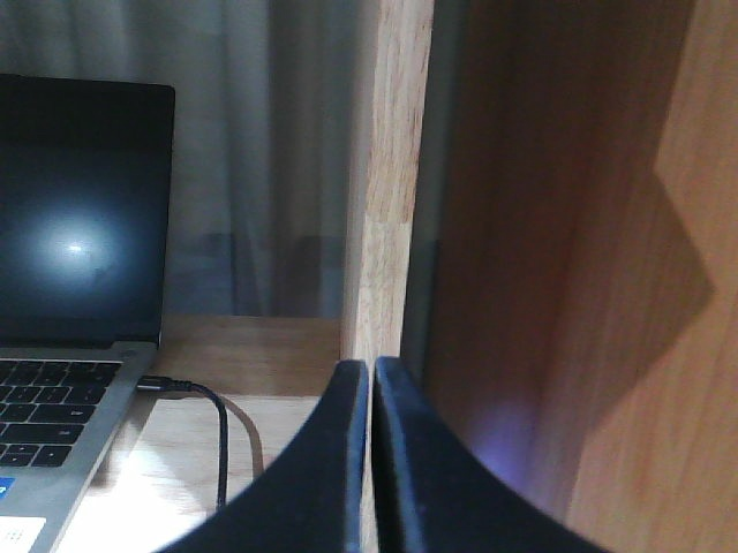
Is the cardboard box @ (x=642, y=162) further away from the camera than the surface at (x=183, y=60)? I'd need a view that shows the cardboard box, and this one doesn't.
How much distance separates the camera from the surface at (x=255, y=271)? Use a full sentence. The range from the camera to the surface at (x=255, y=271) is 650 mm.
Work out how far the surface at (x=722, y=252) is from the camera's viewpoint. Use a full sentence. In camera coordinates, the surface at (x=722, y=252) has a depth of 266 mm.
